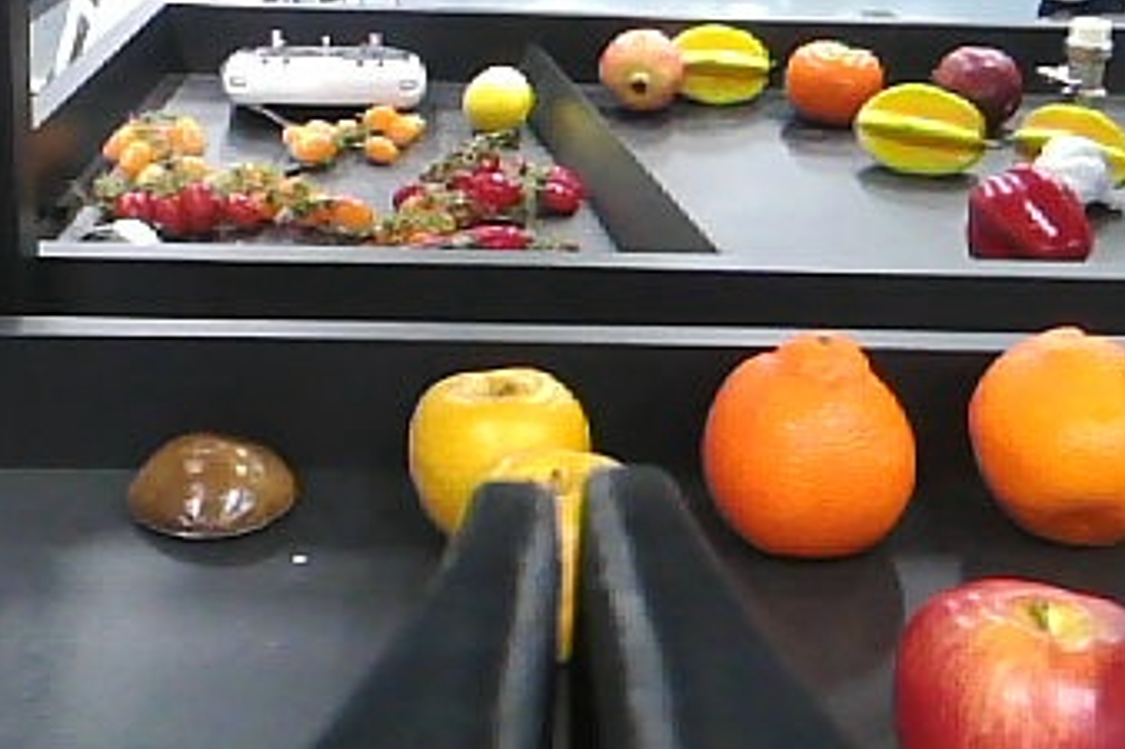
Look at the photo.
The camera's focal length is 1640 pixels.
If the camera's near clipping plane were pushed steadily outward, which of the red apple or the yellow fruit @ (916, 128) would get clipped first? Return JSON.

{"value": "the red apple"}

Applying a synthetic depth-of-field filter focused right near the lens, which would lose more detail, the red apple or the yellow fruit @ (916, 128)? Return JSON.

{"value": "the yellow fruit"}

To slide the red apple to the horizontal centre of the photo, which way should it move, left or right? Return JSON.

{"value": "left"}

